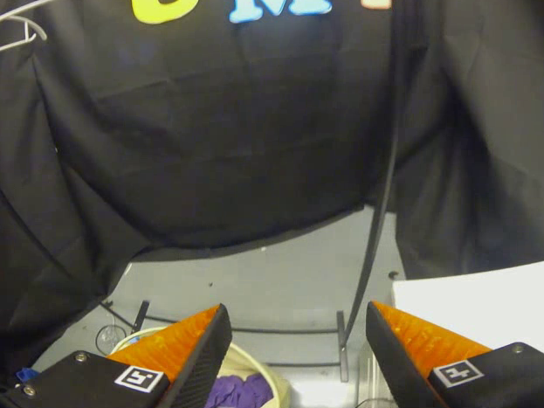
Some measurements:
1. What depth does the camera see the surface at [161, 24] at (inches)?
Approx. 31.1 inches.
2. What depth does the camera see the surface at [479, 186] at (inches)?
Approx. 28.3 inches.
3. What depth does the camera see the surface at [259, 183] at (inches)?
Approx. 50.4 inches.
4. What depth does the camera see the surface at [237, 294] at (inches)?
Approx. 50.4 inches.
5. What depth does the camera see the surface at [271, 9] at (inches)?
Approx. 30.2 inches.
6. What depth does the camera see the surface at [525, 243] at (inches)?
Approx. 20.4 inches.
